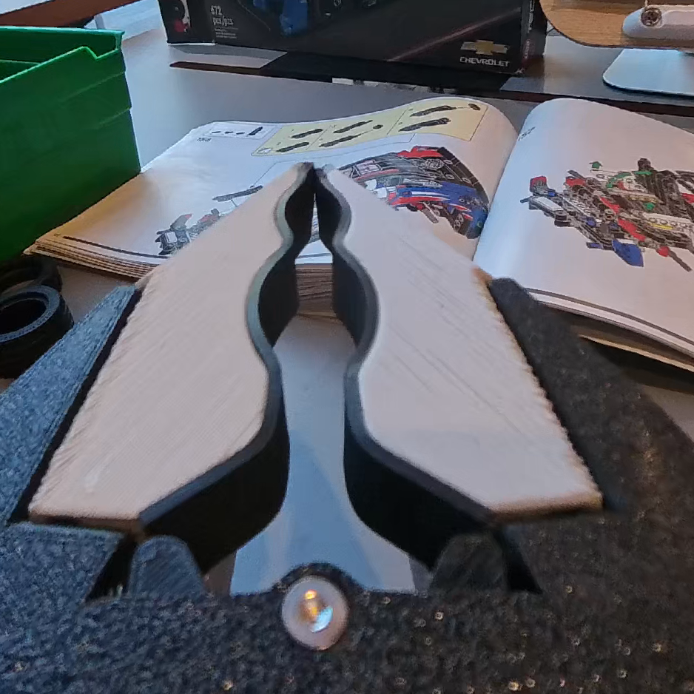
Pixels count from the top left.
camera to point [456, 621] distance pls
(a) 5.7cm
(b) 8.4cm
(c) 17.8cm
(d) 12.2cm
(a)
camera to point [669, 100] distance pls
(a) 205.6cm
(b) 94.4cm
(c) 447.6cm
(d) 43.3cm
(d)
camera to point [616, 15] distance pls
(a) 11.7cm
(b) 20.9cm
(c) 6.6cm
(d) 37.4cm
(d)
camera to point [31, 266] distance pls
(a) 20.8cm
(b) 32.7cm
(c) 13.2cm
(b)
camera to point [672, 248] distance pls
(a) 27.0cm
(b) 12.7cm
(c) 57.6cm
(a)
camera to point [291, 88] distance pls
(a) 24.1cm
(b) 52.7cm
(b)
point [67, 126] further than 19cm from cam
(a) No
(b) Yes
(b)
